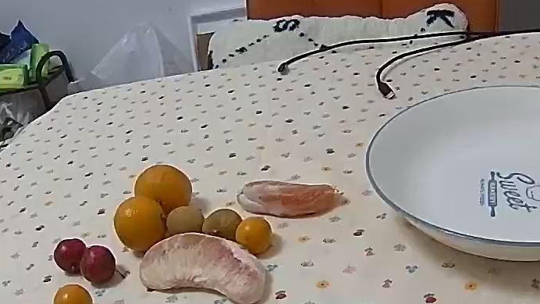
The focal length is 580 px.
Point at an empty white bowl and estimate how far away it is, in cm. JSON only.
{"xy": [516, 169], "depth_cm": 39.4}
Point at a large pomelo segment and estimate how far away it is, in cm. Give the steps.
Position in the image: (206, 268)
Edge pixels: (200, 290), (210, 235)
Size in pixels = √((210 - 200)² + (290 - 235)²) = 56 px
Actual size ≈ 3.7 cm
Depth = focal length × actual size / size in pixels = 580 × 3.7 / 56 = 38.3 cm
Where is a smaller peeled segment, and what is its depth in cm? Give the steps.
Position in the image: (289, 198)
Edge pixels: (237, 196), (340, 202)
Size in pixels = √((340 - 237)² + (202 - 196)²) = 103 px
Actual size ≈ 7.6 cm
Depth = focal length × actual size / size in pixels = 580 × 7.6 / 103 = 42.8 cm
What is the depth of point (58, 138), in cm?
65.6
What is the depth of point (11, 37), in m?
2.001
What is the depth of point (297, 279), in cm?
35.9
